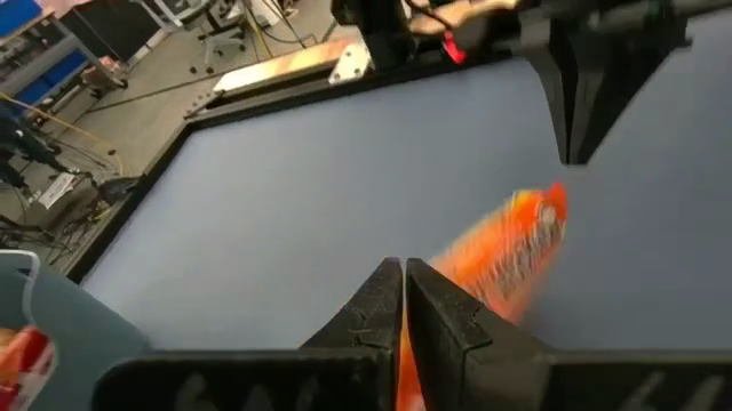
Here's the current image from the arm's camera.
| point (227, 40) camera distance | 3.743 metres. |
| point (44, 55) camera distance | 3.866 metres. |
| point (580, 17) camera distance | 0.193 metres. |
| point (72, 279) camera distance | 0.448 metres. |
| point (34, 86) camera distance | 3.866 metres. |
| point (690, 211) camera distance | 0.219 metres. |
